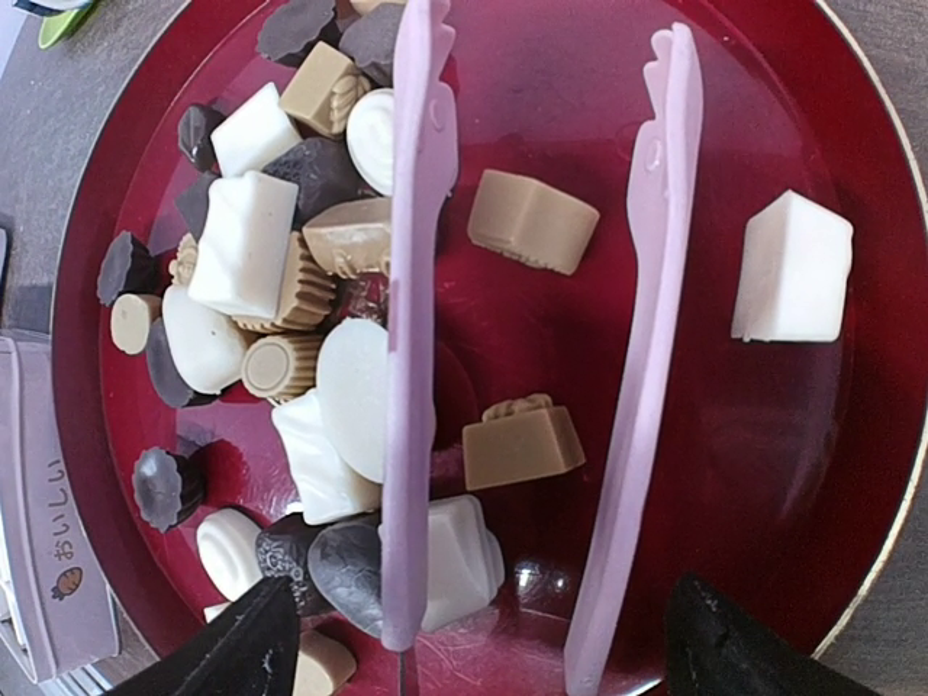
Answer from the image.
If this photo were flipped top-to-bottom, on which side would the red plate at (785, 474) appear, left or right? right
Which side edge of the frame is the cream cube at (798, 242) closest to: right or left? right
If a function returns true when its first argument is nearer the camera, does `check(the cream block at (237, 279), the cream cube at (798, 242))` return true? no
In a 180-degree rotated copy of this photo, is the gripper to the left of the cream cube at (798, 242)? no
